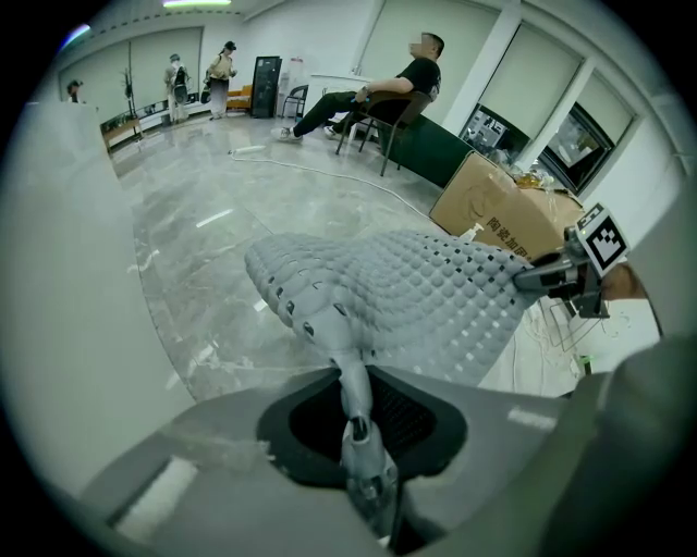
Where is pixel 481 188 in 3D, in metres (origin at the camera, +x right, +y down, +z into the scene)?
(0.661, -0.470, 0.630)

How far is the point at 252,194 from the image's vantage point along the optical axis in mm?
627

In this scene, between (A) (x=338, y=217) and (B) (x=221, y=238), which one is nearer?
(B) (x=221, y=238)

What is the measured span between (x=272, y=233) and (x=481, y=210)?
995 millimetres

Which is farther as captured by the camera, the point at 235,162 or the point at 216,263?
the point at 235,162

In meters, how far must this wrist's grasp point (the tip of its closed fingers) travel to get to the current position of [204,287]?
0.490

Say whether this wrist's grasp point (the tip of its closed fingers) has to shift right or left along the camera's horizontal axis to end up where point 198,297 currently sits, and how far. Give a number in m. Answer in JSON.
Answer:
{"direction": "left", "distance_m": 0.420}

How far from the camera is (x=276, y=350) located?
1.131ft

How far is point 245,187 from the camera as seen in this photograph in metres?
0.645

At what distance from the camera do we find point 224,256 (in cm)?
43.5

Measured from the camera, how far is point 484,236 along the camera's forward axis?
746mm

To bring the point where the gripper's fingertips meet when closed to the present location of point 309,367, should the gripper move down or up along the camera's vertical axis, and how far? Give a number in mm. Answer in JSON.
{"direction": "down", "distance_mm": 144}

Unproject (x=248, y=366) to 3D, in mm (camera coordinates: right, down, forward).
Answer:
(-229, 191, 308)

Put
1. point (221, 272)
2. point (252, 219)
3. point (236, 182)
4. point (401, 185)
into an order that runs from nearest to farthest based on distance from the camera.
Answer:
point (221, 272)
point (252, 219)
point (236, 182)
point (401, 185)

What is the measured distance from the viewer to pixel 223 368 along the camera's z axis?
0.942ft

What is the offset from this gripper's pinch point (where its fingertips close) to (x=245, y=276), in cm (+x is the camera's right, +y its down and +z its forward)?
(-30.9, -6.6, 31.1)

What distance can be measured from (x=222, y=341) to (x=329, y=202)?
2.236ft

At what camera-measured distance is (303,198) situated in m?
0.691

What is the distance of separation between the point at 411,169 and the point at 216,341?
2.005m

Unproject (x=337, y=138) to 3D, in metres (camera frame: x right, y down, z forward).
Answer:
(-0.166, -1.702, 1.578)

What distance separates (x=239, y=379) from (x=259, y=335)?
0.111 m

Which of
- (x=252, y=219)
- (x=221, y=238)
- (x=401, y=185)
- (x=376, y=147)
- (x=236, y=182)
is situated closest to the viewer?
(x=221, y=238)

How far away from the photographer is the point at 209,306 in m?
0.347

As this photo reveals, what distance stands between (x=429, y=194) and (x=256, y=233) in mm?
1332

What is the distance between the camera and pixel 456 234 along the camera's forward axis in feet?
2.787

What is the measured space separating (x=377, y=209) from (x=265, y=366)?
0.806 m

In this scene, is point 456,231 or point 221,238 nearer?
point 221,238
